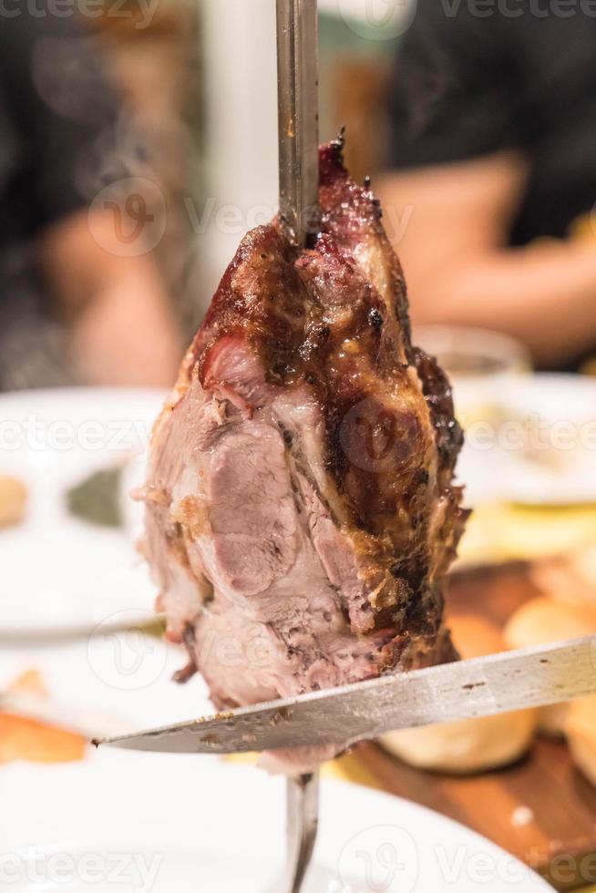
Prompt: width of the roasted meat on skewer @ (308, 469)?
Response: 92 mm

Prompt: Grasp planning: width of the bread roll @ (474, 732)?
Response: 62 mm

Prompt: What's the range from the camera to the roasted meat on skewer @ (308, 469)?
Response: 435 mm

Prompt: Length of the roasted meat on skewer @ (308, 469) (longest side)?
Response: 190 mm

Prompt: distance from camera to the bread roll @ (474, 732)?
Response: 578 mm

